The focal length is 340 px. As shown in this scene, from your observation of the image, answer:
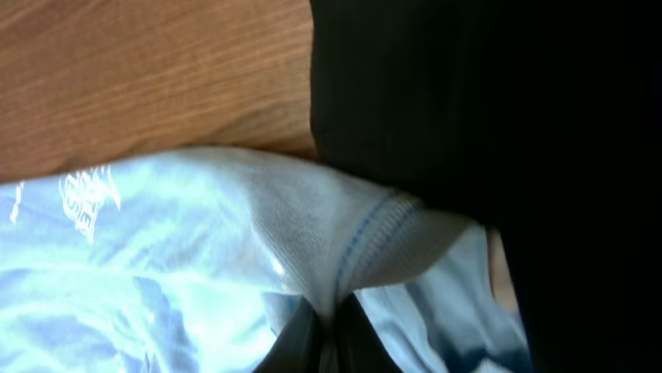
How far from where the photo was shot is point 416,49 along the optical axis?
15.4cm

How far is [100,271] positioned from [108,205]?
58 mm

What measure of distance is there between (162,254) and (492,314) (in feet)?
0.682

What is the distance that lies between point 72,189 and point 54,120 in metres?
0.050

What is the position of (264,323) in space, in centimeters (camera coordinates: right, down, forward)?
(-4.2, 9.2, 22.1)

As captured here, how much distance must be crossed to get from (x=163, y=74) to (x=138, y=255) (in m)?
0.127

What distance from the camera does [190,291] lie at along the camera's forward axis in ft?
0.774

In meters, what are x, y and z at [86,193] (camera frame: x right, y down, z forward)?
(-0.173, 0.006, 0.238)

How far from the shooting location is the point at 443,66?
15.3 centimetres

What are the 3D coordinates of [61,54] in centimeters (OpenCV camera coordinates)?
(-17.6, -8.6, 22.0)

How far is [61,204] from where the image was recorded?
0.250m

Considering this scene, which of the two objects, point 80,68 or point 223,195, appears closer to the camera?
point 223,195

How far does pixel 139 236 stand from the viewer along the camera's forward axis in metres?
0.233

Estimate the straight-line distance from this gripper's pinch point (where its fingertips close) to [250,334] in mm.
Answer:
158

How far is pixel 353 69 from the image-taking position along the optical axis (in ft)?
0.538

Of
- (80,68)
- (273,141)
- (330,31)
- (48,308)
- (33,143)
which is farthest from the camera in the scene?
(48,308)

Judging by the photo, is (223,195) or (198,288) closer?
(223,195)

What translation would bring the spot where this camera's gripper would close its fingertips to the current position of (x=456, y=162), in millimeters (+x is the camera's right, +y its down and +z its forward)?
(63, -46, 69)

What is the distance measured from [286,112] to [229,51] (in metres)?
0.046

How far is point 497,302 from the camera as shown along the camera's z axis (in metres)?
0.177

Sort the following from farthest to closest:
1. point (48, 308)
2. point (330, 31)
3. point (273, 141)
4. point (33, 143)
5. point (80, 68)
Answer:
point (48, 308), point (33, 143), point (80, 68), point (273, 141), point (330, 31)

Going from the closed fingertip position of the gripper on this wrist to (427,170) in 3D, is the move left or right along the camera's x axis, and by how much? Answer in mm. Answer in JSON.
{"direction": "right", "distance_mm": 50}

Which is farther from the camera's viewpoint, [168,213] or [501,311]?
[168,213]

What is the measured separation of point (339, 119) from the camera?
0.172 meters

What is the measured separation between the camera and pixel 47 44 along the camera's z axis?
0.222 metres

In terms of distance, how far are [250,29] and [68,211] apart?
200 millimetres

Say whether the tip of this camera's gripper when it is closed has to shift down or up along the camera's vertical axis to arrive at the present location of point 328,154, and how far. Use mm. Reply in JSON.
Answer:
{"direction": "up", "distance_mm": 51}
